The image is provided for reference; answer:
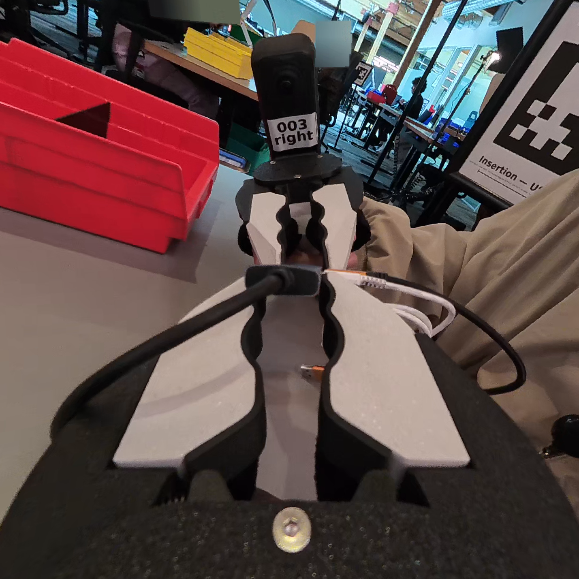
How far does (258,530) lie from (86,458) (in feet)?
0.123

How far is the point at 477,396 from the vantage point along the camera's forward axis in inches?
2.87

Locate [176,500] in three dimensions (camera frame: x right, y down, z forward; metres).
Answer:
(-0.022, 0.041, 0.062)

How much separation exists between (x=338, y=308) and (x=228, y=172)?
1.897 ft

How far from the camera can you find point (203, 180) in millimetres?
425

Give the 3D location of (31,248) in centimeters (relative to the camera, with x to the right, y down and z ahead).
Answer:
(-22.7, -3.6, 29.5)

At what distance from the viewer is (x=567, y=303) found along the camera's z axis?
0.295m

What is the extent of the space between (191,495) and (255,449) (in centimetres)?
2.1

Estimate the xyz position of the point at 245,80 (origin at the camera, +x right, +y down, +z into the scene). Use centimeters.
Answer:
(-21.5, -103.9, 167.8)

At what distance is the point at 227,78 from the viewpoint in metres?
1.469

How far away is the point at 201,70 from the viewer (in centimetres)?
144.6

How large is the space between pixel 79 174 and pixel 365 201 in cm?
27.7

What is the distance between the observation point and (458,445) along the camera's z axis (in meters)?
0.063

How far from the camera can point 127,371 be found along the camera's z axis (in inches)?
3.00

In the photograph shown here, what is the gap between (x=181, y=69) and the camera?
176.7 centimetres

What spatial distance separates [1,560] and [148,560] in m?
0.024

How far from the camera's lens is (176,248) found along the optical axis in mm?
376

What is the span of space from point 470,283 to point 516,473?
37.1cm
